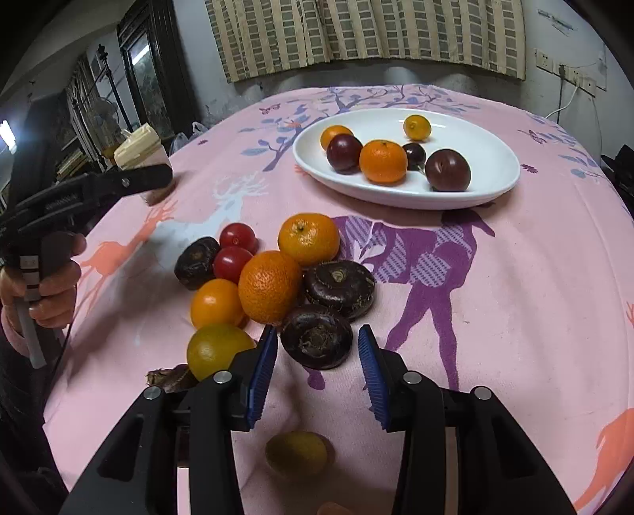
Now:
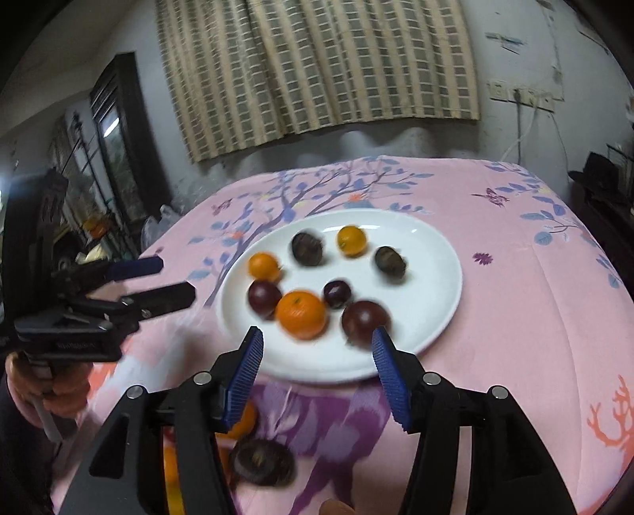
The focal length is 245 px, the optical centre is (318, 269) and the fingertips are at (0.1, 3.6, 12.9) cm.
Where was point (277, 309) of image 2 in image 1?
[360, 158]
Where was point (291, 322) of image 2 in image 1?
[378, 162]
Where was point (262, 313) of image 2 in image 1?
[341, 165]
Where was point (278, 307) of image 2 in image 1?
[361, 155]
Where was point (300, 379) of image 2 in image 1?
[389, 203]
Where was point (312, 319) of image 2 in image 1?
[396, 163]
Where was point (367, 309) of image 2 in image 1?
[452, 156]
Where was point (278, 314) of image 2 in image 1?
[362, 160]
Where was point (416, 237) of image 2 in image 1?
[477, 135]
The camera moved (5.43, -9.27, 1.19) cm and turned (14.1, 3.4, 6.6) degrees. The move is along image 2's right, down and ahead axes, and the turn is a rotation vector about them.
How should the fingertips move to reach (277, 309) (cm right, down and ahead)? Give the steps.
Same point in image 1: (360, 158)
Lens distortion: too large to triangulate
Depth ≈ 21.1 cm
Right of the camera = (x − centre x) × depth ÷ focal length = (277 − 318) × 21.1 ÷ 245 = -3.5 cm
Down from the camera = (y − centre y) × depth ÷ focal length = (309 − 269) × 21.1 ÷ 245 = 3.4 cm
From the fingertips = (right, down, depth) − fingertips = (-3.5, 3.4, 21.1) − (0.1, 3.6, 12.9) = (-3.6, -0.2, 8.2) cm
Between the fingers? no
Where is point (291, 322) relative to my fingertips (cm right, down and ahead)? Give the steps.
Same point in image 1: (378, 162)
Lens distortion: too large to triangulate
Depth ≈ 20.1 cm
Right of the camera = (x − centre x) × depth ÷ focal length = (291 − 318) × 20.1 ÷ 245 = -2.2 cm
Down from the camera = (y − centre y) × depth ÷ focal length = (322 − 269) × 20.1 ÷ 245 = 4.3 cm
From the fingertips = (right, down, depth) − fingertips = (-2.2, 4.3, 20.1) − (0.1, 3.6, 12.9) = (-2.3, 0.7, 7.2) cm
Between the fingers? no
